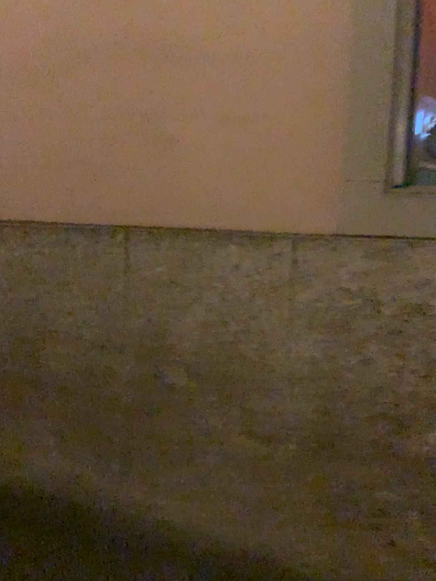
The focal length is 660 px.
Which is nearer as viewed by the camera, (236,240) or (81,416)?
(236,240)

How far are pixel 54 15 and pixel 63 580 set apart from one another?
1992 millimetres

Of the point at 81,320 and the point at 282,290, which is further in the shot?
the point at 81,320

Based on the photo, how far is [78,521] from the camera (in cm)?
252

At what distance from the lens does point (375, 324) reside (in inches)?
84.0

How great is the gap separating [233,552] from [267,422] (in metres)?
0.49

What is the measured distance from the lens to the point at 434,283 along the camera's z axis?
207 cm

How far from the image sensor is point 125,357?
242 centimetres

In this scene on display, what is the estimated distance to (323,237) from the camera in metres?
2.18

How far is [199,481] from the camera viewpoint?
2.36 metres

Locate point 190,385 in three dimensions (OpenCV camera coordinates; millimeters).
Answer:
(-99, 340, 2350)

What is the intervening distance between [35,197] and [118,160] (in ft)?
1.22

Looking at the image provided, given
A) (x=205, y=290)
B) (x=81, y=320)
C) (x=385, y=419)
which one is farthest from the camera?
(x=81, y=320)

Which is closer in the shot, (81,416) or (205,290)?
(205,290)

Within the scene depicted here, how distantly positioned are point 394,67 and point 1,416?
193 centimetres

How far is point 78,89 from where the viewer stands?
7.96ft

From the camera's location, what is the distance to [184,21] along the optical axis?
2.28 metres

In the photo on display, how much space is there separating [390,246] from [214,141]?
704 mm

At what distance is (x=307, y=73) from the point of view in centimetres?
216

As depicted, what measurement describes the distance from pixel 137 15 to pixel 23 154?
0.67 meters

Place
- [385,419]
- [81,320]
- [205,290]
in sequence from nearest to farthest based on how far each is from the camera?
[385,419] < [205,290] < [81,320]

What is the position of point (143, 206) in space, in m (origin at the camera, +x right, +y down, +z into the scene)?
(-0.27, -0.30, 2.38)

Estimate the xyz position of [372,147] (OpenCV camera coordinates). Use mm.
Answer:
(506, -467, 2135)
